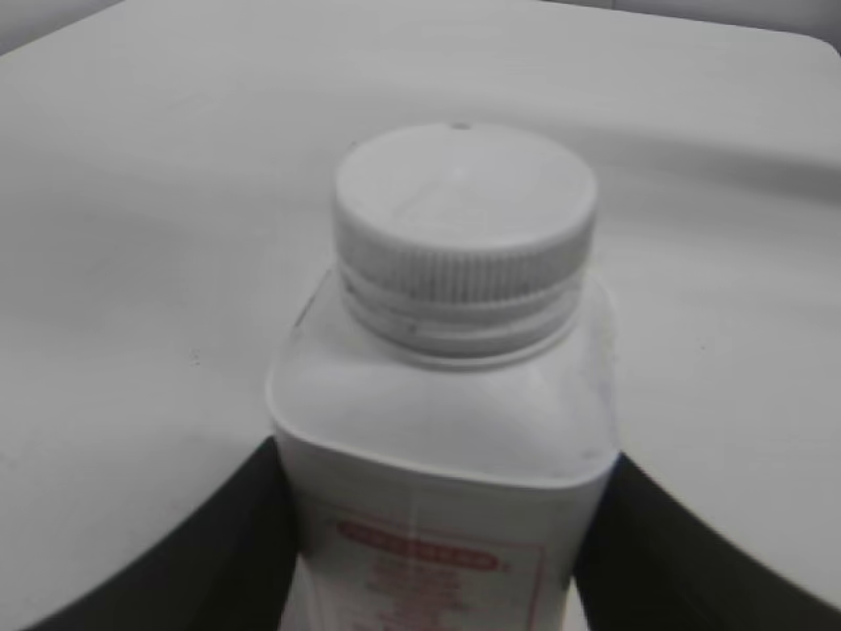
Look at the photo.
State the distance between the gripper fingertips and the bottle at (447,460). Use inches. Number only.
1.2
